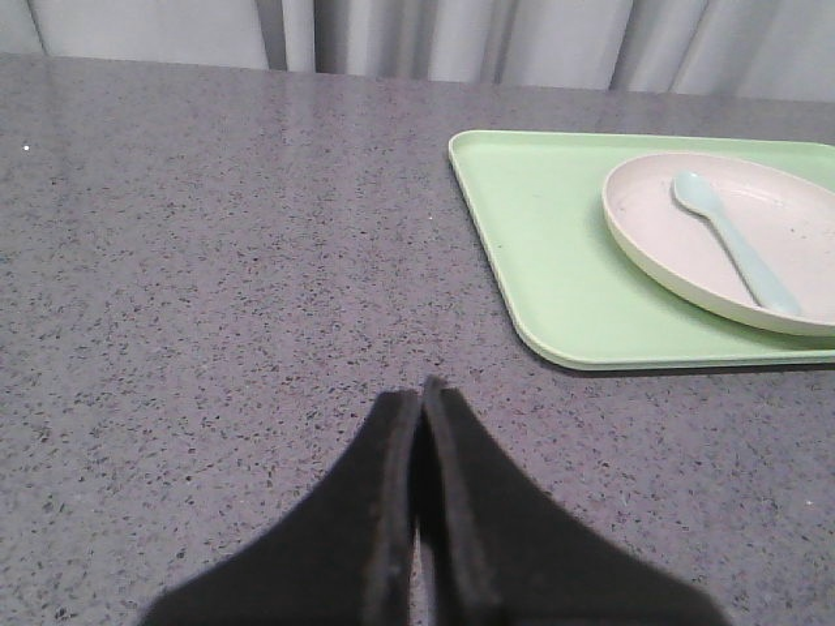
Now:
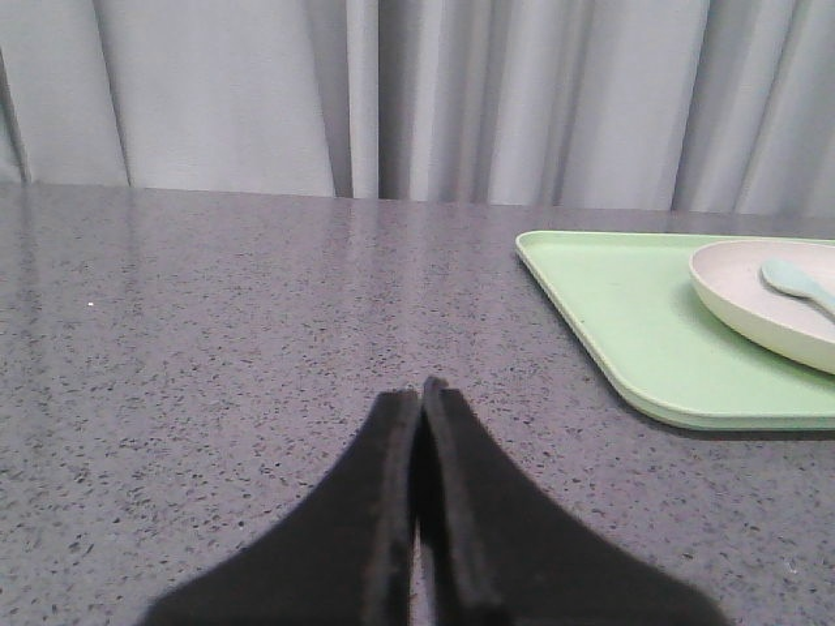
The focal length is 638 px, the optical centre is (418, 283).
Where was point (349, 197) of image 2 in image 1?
[283, 70]
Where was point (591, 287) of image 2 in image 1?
[515, 200]
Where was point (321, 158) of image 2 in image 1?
[251, 27]
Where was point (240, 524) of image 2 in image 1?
[188, 479]
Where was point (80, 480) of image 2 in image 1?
[43, 440]
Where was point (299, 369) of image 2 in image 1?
[235, 309]
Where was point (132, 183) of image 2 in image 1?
[47, 50]
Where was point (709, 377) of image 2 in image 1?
[600, 310]
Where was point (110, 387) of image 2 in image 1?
[57, 335]
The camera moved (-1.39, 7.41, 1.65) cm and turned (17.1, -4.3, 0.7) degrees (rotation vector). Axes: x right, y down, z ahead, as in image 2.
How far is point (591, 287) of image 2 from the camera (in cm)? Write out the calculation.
Same point in image 1: (515, 200)
Lens distortion: small
Without the rotation = (515, 200) rotated by (-17.1, 4.3, -0.7) degrees = (566, 391)
Shift in y = 391 − 287 = 104 px
Pixels from centre = 391 − 283 = 108 px
Depth = (focal length × move down − pixels from centre × move ahead) / shift = (638 × 7.41 − 108 × 1.65) / 104 = (4727.58 − 178.2) / 104 = 4549.38 / 104 = 43.7 cm
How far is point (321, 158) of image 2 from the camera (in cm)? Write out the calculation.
Same point in image 1: (251, 27)
Lens distortion: small
Without the rotation = (251, 27) rotated by (-17.1, 4.3, -0.7) degrees = (309, 234)
Shift in y = 234 − 158 = 76 px
Pixels from centre = 234 − 283 = -49 px
Depth = (focal length × move down − pixels from centre × move ahead) / shift = (638 × 7.41 − (-49) × 1.65) / 76 = (4727.58 − (-80.85)) / 76 = 4808.43 / 76 = 63.3 cm
